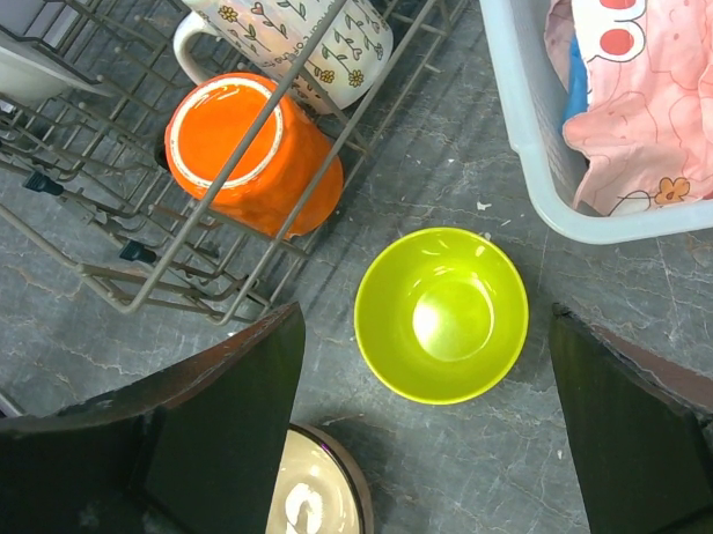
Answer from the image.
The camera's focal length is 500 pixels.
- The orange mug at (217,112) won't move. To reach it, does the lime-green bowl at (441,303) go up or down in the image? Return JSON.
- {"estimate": "up"}
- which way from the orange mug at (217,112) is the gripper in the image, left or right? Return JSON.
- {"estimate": "right"}
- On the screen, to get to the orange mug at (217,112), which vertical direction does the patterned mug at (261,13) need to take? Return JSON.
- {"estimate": "down"}
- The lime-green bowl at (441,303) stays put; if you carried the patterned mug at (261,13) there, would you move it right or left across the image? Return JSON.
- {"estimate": "right"}
